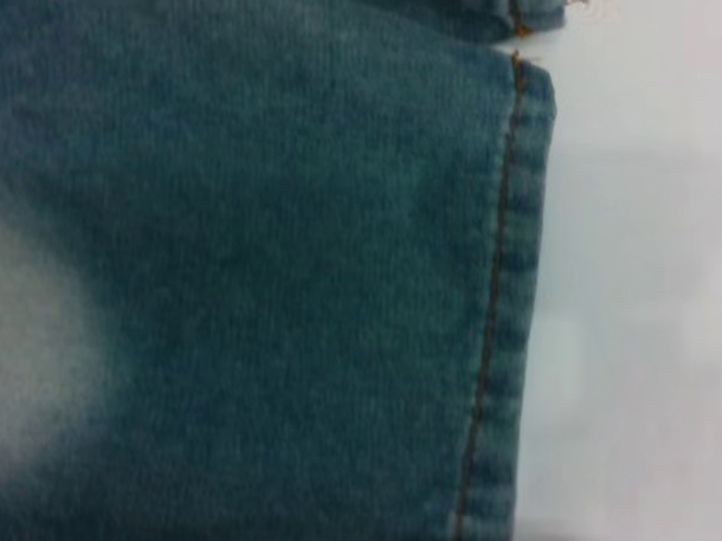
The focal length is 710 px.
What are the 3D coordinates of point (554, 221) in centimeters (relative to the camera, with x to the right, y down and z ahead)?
(6.2, -1.5, 22.8)

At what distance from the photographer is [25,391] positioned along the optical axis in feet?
0.663

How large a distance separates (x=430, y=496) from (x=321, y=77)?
131mm

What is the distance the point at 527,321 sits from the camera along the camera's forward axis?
0.219 meters

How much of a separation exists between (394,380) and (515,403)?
3.6cm

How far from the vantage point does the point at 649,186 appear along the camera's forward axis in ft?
0.769

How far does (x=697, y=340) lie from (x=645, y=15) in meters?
0.114

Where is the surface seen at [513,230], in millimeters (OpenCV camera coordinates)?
(48, -13, 225)

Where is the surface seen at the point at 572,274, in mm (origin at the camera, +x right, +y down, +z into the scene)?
(66, 1, 225)

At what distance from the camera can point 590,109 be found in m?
0.240

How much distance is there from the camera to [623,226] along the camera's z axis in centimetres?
23.0

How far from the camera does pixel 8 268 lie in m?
0.211

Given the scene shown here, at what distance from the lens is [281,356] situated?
0.210 meters

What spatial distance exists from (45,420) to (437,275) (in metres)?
0.119

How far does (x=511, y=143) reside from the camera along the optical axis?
0.230 m

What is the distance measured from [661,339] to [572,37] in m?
0.105

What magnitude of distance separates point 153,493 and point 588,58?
0.637 ft

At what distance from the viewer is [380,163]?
0.745 ft
